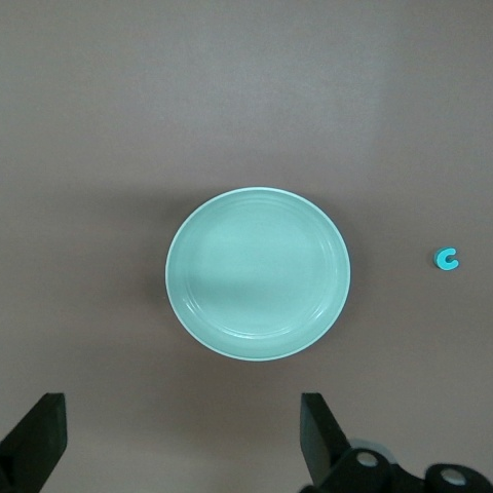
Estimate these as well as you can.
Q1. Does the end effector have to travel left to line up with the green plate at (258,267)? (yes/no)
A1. no

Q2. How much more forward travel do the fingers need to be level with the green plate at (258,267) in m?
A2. about 0.286 metres

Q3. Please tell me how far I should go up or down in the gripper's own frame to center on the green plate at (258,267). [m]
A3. up 0.019 metres

